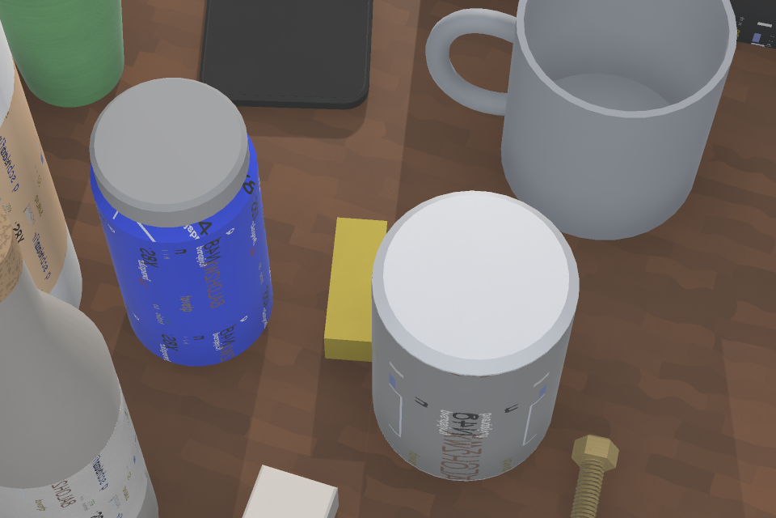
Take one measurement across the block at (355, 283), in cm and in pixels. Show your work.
Real span ≈ 6.0 cm
Opposite edges: (347, 359), (362, 219)
Apparent span = √((362 - 347)² + (359 - 219)²) = 141 px
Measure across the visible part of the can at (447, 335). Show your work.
Real span ≈ 7.2 cm
Opposite edges: (372, 335), (569, 335)
Apparent span = 569 - 372 = 197 px
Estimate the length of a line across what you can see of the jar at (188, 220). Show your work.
Real span ≈ 5.9 cm
Opposite edges: (103, 231), (262, 212)
Apparent span = √((262 - 103)² + (231 - 212)²) = 160 px
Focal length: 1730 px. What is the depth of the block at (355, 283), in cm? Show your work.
Distance from the camera = focal length · real span / apparent span = 1730 · 6.0 / 141 = 73.6 cm
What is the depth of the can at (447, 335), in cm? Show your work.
Distance from the camera = focal length · real span / apparent span = 1730 · 7.2 / 197 = 63.2 cm
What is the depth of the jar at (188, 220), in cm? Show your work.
Distance from the camera = focal length · real span / apparent span = 1730 · 5.9 / 160 = 63.8 cm
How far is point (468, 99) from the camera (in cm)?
74.7
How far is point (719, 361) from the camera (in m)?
0.719
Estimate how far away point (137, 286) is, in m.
0.658
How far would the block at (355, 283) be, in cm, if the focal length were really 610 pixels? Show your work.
Distance from the camera = focal length · real span / apparent span = 610 · 6.0 / 141 = 26.0 cm
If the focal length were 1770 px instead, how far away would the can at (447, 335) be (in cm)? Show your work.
Distance from the camera = focal length · real span / apparent span = 1770 · 7.2 / 197 = 64.7 cm
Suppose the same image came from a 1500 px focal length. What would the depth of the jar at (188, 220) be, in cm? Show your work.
Distance from the camera = focal length · real span / apparent span = 1500 · 5.9 / 160 = 55.3 cm
